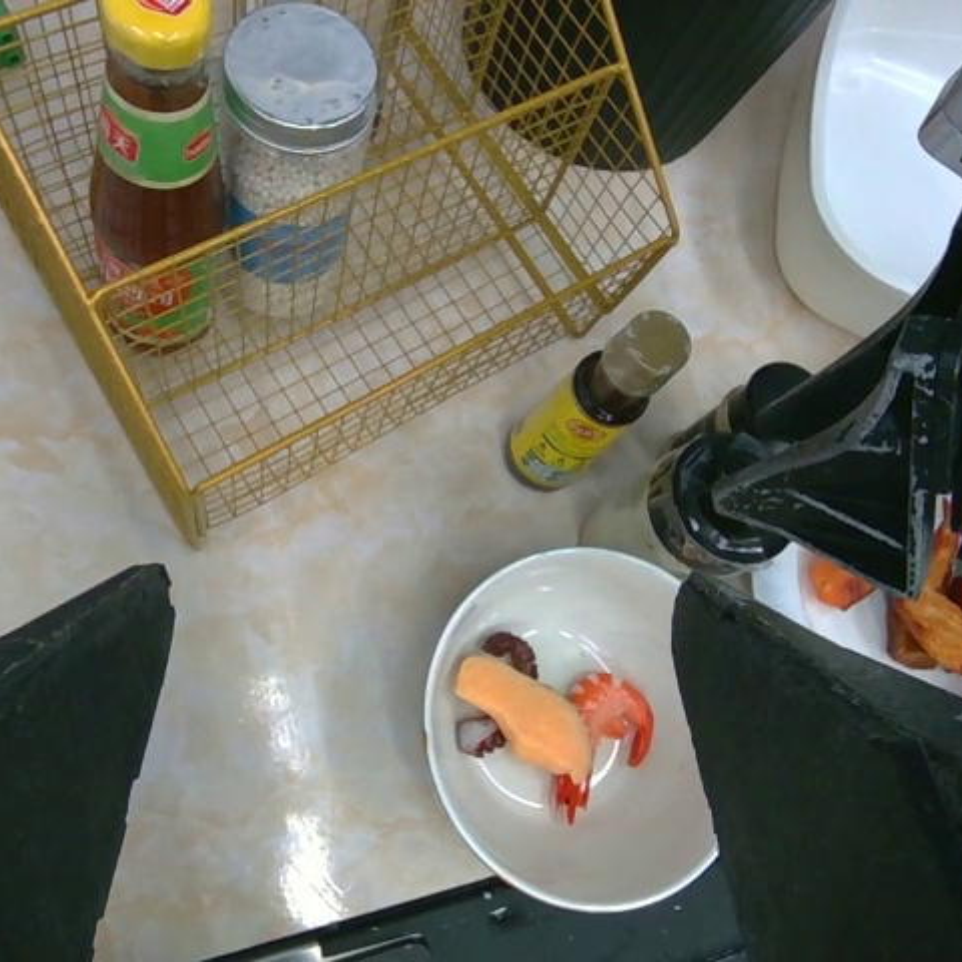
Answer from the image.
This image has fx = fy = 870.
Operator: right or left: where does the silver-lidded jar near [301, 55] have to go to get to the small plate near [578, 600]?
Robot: Right
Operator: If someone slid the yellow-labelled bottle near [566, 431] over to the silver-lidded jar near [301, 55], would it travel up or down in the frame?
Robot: Up
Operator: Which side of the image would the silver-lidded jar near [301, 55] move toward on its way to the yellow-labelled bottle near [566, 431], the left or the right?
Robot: Right
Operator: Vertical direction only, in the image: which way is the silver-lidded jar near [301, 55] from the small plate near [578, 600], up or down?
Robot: Up
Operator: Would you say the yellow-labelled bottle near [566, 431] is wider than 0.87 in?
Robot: Yes
